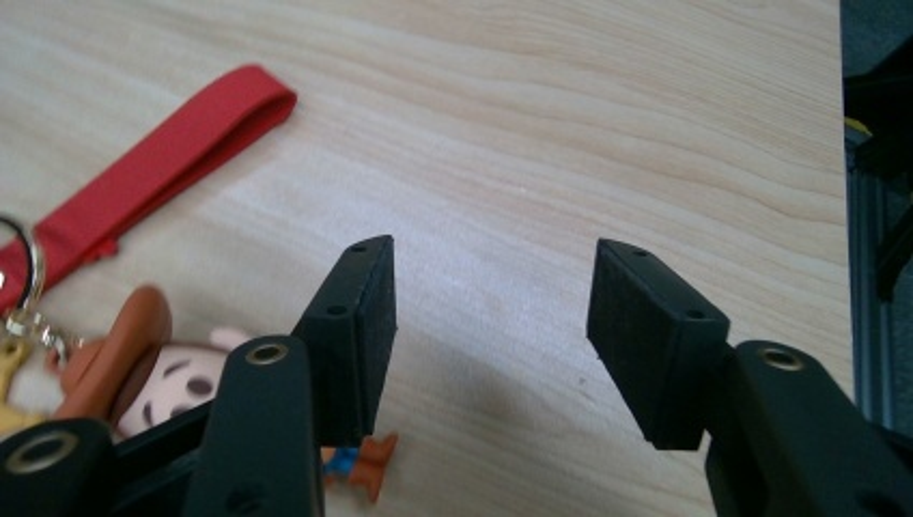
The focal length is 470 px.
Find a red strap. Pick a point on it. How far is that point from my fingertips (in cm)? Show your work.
Where the fingertips would meet: pixel (492, 285), depth: about 11.2 cm
Red strap: pixel (162, 162), depth: about 13.4 cm
Ahead = object depth - fingertip depth = 13.4 - 11.2 = 2.2 cm
Right of the fingertips: about -9.3 cm
Down from the fingertips: about -3.4 cm
Total distance = sqrt(ahead^2 + right^2 + down^2) = sqrt(2.2^2 + (-9.3)^2 + (-3.4)^2) = 10.1 cm
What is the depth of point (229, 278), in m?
0.133
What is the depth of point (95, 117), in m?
0.148
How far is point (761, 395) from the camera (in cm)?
6.0
